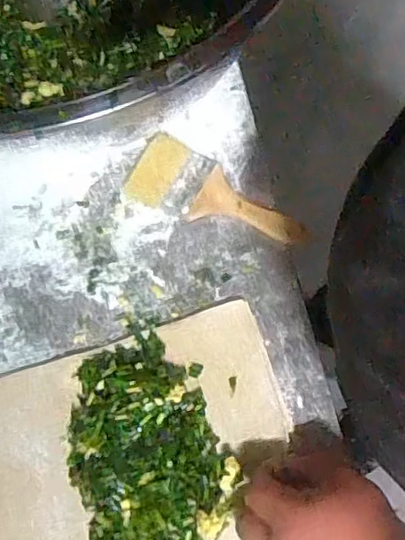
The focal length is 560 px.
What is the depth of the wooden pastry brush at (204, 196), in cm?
56.1
